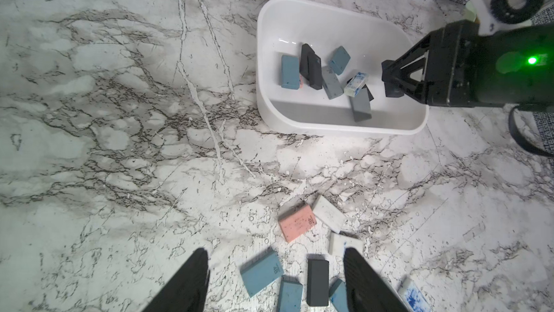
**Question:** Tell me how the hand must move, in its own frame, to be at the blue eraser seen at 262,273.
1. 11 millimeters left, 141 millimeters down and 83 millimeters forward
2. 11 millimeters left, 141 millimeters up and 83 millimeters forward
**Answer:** 1.

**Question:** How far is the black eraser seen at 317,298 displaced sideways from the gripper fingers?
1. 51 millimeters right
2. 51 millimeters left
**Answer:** 1.

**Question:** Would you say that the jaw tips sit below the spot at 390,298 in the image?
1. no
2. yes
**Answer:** 1.

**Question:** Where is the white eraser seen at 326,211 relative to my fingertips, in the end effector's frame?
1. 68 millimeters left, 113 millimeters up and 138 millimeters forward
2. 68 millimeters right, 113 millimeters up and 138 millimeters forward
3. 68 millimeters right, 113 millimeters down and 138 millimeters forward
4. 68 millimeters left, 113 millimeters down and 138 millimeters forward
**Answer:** 3.

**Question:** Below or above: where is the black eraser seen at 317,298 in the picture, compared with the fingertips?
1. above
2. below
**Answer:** 2.

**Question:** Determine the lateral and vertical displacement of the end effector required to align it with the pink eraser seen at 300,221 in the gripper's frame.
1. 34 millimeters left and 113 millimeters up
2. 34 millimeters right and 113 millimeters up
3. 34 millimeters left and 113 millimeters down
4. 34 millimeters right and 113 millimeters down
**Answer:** 4.

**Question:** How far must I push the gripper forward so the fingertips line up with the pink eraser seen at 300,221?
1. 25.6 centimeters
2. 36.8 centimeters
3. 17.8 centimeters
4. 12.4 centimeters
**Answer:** 4.

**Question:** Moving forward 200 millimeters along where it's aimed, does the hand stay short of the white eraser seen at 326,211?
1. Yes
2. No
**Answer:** 2.

